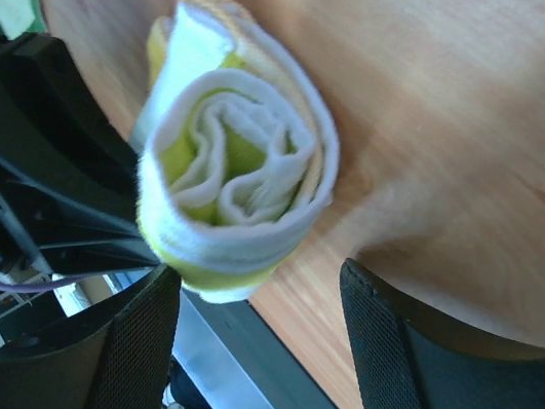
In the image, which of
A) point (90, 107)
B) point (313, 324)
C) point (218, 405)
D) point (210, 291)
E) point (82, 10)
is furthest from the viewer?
point (218, 405)

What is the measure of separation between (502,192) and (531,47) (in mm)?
31

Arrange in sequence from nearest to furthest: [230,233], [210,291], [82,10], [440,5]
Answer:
[440,5] < [230,233] < [210,291] < [82,10]

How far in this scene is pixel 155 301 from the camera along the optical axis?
0.370 feet

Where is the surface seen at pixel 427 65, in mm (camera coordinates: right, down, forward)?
(34, -31, 88)

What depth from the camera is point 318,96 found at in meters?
0.117

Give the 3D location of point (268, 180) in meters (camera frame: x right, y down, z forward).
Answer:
(-0.001, -0.007, 0.111)

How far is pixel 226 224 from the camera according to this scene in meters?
0.113

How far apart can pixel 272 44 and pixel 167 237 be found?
64 mm

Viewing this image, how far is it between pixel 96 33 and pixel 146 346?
204 mm

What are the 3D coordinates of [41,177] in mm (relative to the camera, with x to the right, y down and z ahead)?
(-92, -11, 155)

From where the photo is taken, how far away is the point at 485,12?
0.244 ft

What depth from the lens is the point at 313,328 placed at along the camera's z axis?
0.207 m

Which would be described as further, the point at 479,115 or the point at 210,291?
the point at 210,291

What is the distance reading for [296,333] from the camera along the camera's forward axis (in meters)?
0.230

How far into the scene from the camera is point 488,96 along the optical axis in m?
0.082

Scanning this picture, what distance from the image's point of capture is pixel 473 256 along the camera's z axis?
104 mm

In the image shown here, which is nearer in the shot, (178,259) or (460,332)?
(460,332)

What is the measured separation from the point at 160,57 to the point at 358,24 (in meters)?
0.093

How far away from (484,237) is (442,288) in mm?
26

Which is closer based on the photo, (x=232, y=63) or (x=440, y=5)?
(x=440, y=5)

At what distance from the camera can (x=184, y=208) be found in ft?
0.363

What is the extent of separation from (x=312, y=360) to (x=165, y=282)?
0.137 meters
